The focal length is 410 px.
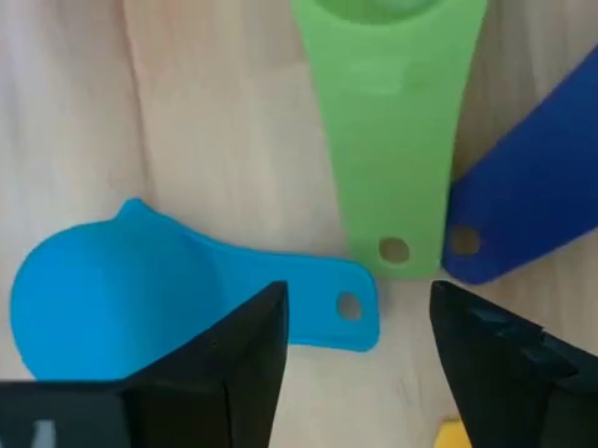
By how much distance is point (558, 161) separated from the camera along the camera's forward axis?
10.4 centimetres

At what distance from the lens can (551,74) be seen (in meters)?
0.113

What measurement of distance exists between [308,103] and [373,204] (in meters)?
0.045

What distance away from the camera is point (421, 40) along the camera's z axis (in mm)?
100

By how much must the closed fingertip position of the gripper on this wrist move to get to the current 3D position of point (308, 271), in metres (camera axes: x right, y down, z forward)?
(-0.015, -0.002, 0.036)

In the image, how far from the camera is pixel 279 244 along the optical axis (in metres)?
0.154

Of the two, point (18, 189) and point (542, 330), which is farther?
point (18, 189)

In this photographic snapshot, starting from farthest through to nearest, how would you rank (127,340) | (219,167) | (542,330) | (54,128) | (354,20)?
(54,128)
(219,167)
(127,340)
(354,20)
(542,330)

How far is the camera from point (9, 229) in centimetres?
21.1

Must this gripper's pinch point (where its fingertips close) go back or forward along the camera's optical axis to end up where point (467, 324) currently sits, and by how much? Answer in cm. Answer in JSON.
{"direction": "back", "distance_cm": 2.6}

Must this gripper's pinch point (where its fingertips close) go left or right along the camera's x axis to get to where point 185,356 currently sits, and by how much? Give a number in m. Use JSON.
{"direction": "left", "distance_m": 0.036}

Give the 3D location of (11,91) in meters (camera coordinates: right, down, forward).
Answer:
(-0.135, -0.063, 0.200)

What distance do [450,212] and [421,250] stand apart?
0.050 feet

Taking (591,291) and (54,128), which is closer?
(591,291)

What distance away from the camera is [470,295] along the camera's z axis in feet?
0.302

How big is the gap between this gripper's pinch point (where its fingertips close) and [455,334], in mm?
27

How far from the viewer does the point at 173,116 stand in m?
0.166

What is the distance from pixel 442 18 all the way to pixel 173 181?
117 millimetres

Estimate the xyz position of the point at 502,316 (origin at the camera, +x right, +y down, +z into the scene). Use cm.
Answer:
(4.1, 1.9, 7.9)

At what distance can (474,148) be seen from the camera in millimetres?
123

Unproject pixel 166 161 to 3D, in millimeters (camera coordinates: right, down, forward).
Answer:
(-54, -26, 170)

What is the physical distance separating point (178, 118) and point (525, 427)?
153 millimetres

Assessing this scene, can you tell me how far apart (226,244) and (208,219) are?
0.52 inches

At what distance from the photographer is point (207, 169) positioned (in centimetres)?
16.2

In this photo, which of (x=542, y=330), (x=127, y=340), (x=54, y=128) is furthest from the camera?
(x=54, y=128)

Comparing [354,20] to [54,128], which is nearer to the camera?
[354,20]
